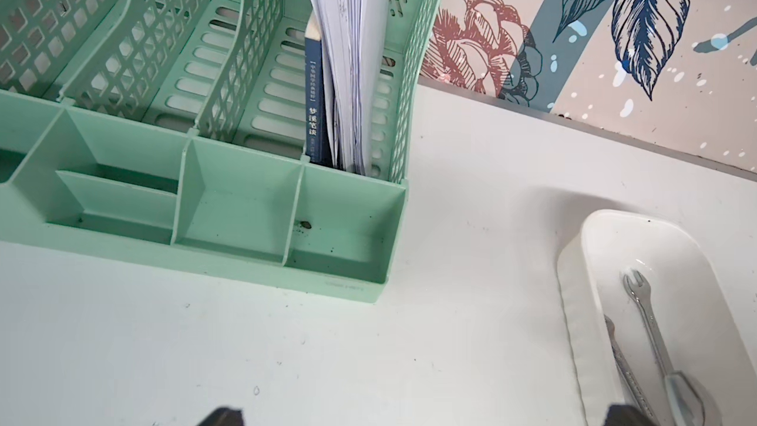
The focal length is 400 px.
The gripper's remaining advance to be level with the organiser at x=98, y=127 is 21.2 centimeters.
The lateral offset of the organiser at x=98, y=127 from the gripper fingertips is 23.5 centimeters to the left.
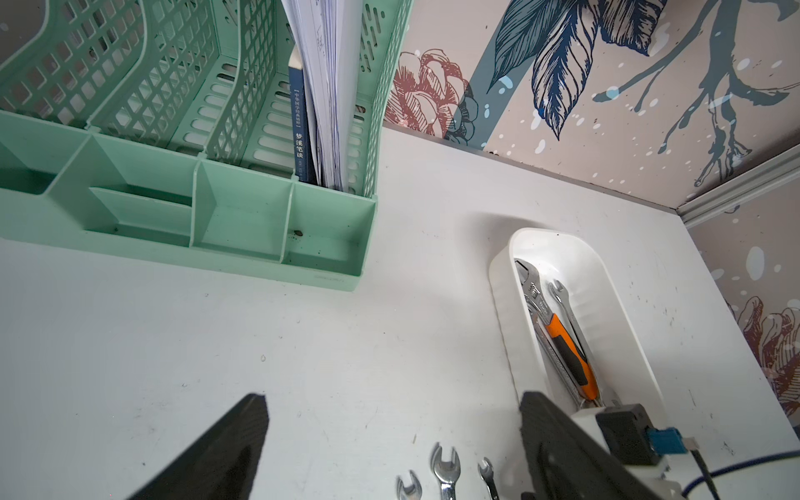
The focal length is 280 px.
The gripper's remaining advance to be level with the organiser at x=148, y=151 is 19.1 centimeters.
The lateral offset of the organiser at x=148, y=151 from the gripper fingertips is 21.5 centimeters to the left.
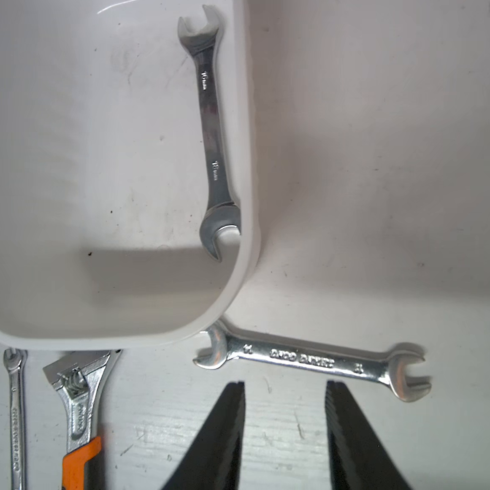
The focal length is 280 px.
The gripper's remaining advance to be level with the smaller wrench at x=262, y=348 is 7.1 centimeters.
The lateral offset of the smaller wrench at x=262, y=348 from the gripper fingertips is 1.3 centimeters to the left.
